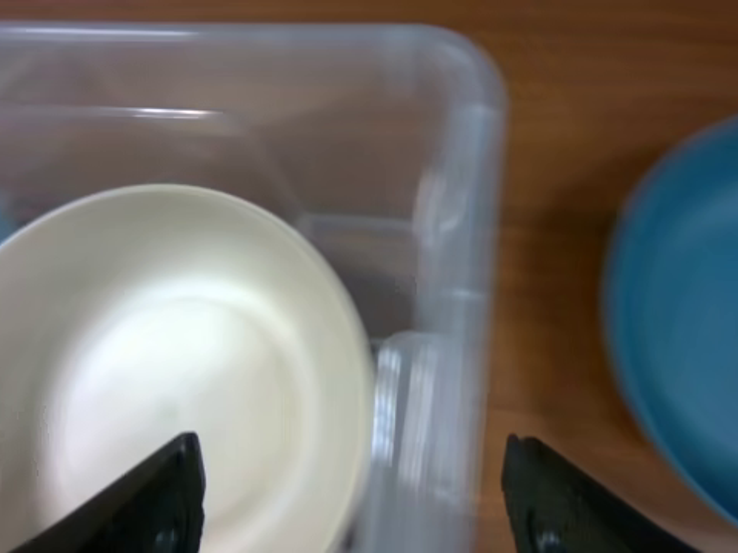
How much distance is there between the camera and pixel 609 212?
274 millimetres

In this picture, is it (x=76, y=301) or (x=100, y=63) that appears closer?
(x=100, y=63)

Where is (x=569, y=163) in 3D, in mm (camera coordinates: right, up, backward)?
(115, 65, -285)

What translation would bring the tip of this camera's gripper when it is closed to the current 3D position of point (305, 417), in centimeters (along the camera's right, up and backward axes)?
(-2.8, -2.9, -13.0)

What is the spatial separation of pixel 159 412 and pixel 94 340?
0.048 m

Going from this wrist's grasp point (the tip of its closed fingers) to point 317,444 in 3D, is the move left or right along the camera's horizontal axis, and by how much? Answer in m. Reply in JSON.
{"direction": "left", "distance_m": 0.022}

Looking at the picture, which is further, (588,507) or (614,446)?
(614,446)

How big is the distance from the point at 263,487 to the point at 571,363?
162 mm

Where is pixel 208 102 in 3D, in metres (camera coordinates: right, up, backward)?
(-0.064, 0.069, -0.197)

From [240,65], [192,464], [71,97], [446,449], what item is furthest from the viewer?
[71,97]

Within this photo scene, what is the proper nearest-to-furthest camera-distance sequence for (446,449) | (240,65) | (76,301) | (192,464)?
(192,464) < (446,449) < (240,65) < (76,301)

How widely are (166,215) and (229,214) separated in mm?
31

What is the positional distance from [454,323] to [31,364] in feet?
0.676

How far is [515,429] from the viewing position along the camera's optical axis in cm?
25.0

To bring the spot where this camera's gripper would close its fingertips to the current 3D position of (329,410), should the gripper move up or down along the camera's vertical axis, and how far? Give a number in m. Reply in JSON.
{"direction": "down", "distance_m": 0.023}

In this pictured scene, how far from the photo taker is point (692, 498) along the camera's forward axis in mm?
232

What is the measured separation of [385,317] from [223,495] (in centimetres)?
11.6

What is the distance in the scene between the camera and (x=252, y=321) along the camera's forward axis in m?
0.239

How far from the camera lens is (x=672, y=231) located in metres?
0.257

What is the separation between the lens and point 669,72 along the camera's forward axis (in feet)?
0.961

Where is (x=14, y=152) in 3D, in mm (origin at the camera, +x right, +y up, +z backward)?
(-190, 66, -263)

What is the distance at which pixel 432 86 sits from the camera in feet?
0.542

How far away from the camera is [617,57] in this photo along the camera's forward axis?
300 millimetres

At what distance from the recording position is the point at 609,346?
0.806 feet

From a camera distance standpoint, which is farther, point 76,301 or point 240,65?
point 76,301

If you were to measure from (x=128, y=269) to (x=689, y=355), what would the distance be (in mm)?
278

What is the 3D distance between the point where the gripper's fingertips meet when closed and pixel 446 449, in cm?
3.7
